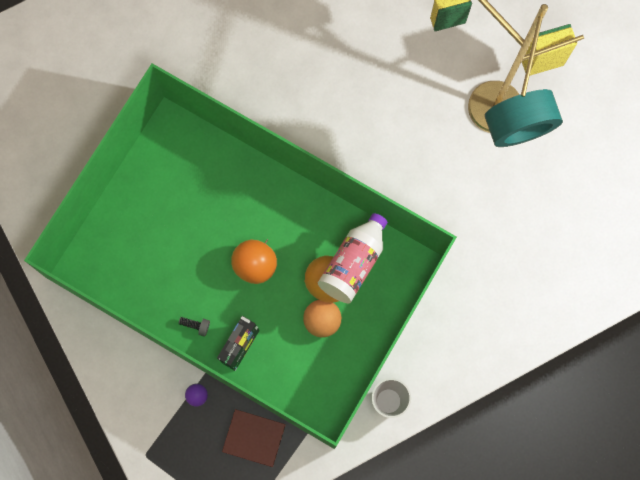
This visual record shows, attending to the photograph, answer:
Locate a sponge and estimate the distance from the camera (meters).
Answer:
[449, 13], 1.943 meters

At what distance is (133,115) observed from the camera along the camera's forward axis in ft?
6.972

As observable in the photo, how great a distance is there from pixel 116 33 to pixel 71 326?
55.5 centimetres

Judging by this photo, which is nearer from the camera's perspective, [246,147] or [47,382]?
[246,147]

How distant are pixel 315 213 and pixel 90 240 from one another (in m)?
0.409

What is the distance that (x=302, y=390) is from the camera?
2135mm

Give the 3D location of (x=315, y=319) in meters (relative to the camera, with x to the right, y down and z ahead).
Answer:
(-0.008, 0.138, 2.096)

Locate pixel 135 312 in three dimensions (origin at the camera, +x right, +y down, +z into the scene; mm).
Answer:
(-329, 129, 2160)

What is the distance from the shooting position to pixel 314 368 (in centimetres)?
214.3

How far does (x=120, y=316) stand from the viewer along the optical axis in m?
1.990

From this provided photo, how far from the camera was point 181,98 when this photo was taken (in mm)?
2176

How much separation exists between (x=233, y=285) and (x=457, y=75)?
22.50 inches

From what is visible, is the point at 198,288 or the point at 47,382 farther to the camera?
the point at 47,382

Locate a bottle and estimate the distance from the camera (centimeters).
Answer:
(353, 260), 200.9 centimeters

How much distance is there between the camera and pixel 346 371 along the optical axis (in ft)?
7.028

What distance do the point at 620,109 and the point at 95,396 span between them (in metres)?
1.089

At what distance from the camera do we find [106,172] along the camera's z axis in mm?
2157

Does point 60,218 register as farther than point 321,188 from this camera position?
No

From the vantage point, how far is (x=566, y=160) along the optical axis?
2.225 m
